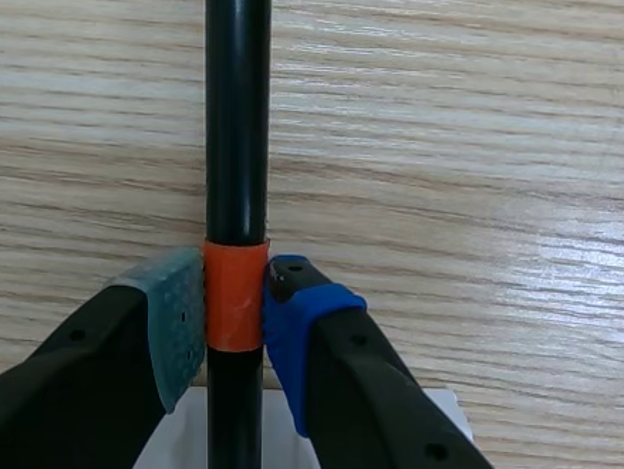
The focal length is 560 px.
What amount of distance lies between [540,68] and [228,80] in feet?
0.245

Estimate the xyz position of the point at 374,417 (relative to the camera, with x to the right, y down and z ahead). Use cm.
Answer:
(0.8, 2.3, 6.8)

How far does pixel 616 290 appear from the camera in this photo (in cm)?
14.7

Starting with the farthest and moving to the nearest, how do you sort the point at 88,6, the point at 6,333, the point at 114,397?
the point at 6,333, the point at 88,6, the point at 114,397

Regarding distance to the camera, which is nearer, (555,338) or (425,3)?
(425,3)

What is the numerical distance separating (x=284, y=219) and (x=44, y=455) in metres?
0.080

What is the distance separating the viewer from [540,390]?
0.508 feet

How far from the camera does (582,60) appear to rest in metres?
0.129

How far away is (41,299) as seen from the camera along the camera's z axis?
0.138m

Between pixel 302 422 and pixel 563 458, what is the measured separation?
105 millimetres

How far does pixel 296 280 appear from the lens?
0.099m

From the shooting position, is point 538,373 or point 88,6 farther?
point 538,373

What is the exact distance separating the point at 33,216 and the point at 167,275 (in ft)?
0.181

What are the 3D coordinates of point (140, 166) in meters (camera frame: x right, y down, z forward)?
(-0.040, -0.016, 0.129)

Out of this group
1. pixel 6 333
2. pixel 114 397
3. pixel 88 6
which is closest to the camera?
pixel 114 397

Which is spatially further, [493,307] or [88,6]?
[493,307]

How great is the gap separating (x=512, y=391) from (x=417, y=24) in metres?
0.100

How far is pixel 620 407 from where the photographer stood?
0.158 meters

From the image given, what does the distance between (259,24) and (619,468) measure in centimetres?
16.1

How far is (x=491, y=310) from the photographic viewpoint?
14.6cm

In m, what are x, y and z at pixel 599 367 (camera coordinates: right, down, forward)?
(0.079, 0.037, 0.154)

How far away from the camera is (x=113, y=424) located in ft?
0.272

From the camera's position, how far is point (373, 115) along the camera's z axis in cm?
12.9
